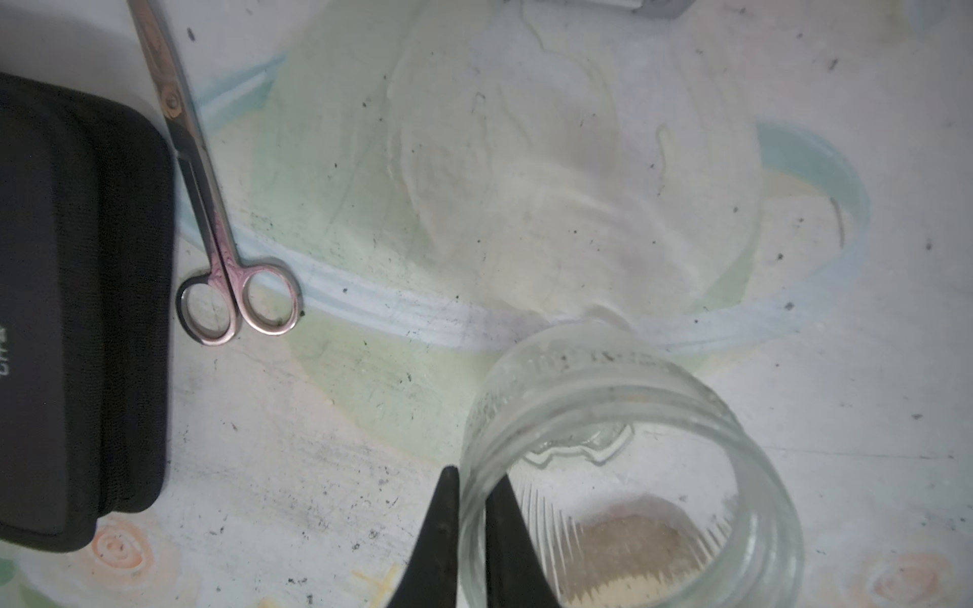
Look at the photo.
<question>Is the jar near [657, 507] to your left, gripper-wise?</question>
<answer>No</answer>
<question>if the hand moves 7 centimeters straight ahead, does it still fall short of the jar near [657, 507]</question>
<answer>No</answer>
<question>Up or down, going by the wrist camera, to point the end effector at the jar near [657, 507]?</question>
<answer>Down</answer>
